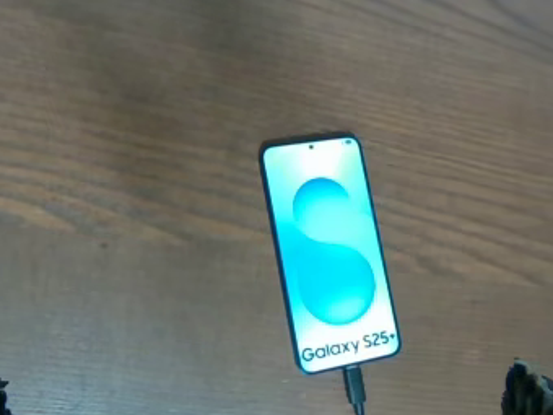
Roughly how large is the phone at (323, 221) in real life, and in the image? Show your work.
True size ≈ 16.0 cm
Edge pixels: (308, 137), (350, 365)
Size in pixels = sqrt((350 - 308)^2 + (365 - 137)^2) = 232 px
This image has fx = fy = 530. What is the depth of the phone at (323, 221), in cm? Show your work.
Depth = focal length * true size / size in pixels = 530 * 16.0 / 232 = 36.6 cm
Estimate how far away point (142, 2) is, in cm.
37.1
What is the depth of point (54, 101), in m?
0.347
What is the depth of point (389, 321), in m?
0.364
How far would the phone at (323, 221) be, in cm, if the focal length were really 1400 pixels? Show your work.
Depth = focal length * true size / size in pixels = 1400 * 16.0 / 232 = 96.6 cm
